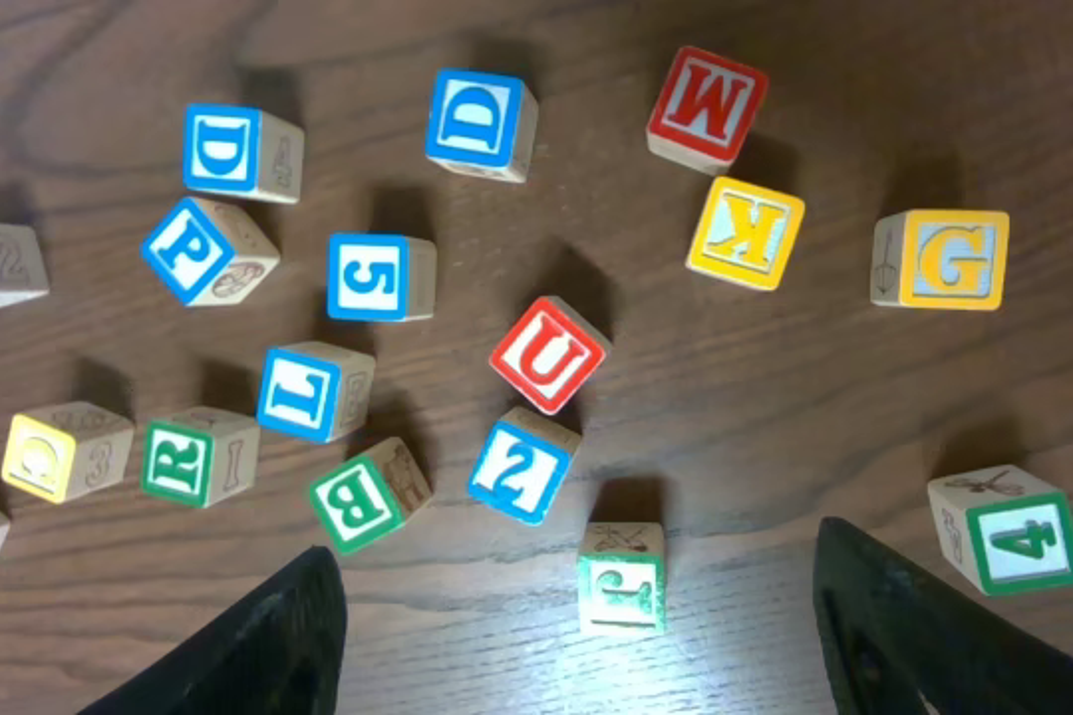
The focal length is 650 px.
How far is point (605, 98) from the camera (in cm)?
24.0
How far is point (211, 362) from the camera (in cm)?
27.6
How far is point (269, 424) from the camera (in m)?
0.24
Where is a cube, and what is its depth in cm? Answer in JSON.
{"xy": [1004, 515], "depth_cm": 20.3}
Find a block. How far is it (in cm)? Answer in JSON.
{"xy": [936, 265], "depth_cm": 19.9}
